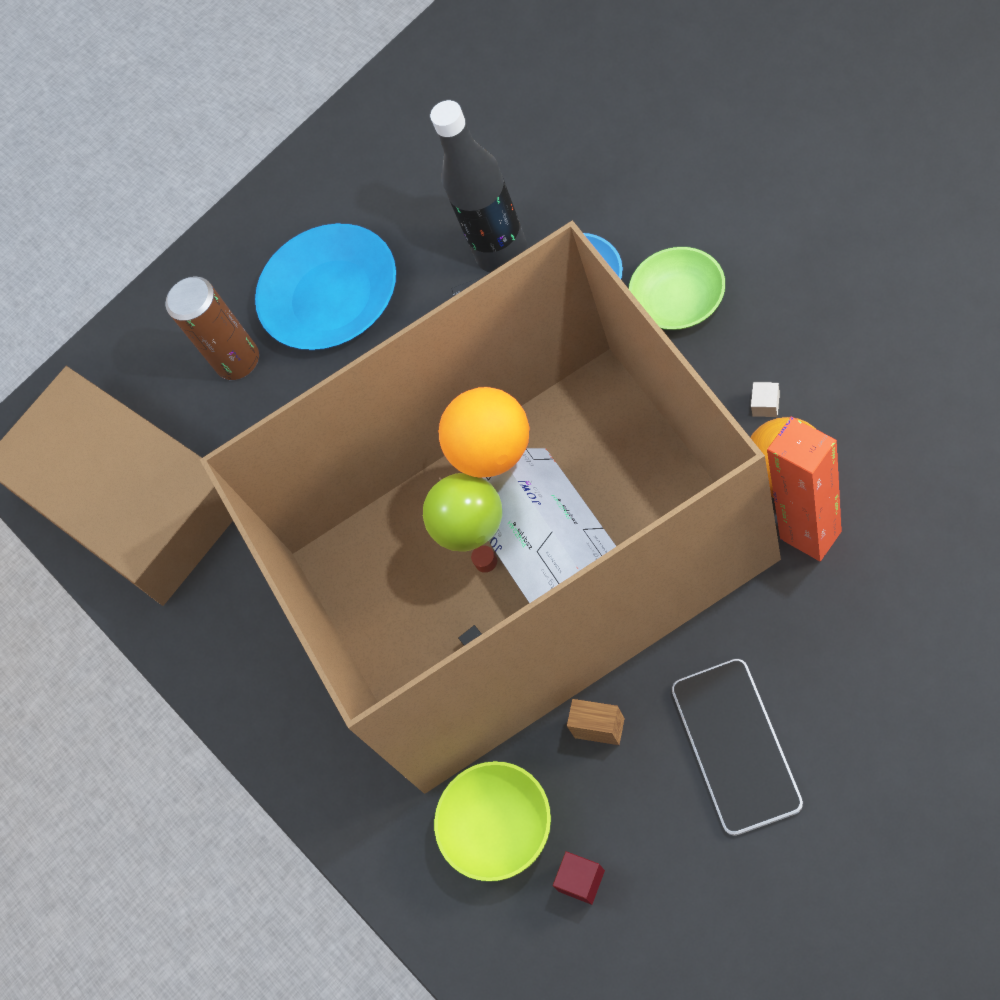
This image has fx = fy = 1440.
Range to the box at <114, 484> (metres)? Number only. 1.49
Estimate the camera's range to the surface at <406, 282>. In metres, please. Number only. 1.59
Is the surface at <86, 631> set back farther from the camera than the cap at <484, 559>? Yes
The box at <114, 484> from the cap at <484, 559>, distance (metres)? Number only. 0.40
